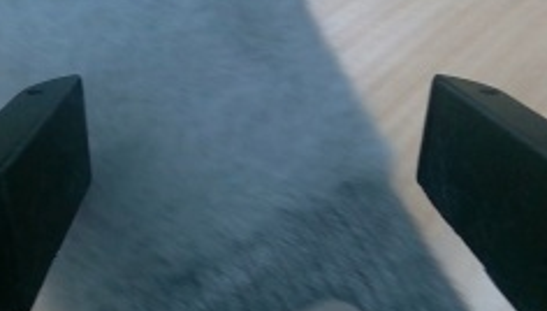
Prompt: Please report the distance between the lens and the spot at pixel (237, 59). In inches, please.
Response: 6.1 in from the camera.

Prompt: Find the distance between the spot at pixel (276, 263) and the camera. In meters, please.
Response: 0.139 m or so.

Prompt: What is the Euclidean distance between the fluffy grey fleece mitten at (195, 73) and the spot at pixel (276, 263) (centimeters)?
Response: It's about 6.1 cm.

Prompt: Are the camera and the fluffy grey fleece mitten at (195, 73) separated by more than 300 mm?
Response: No.

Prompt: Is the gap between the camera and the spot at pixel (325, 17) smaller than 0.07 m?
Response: No.

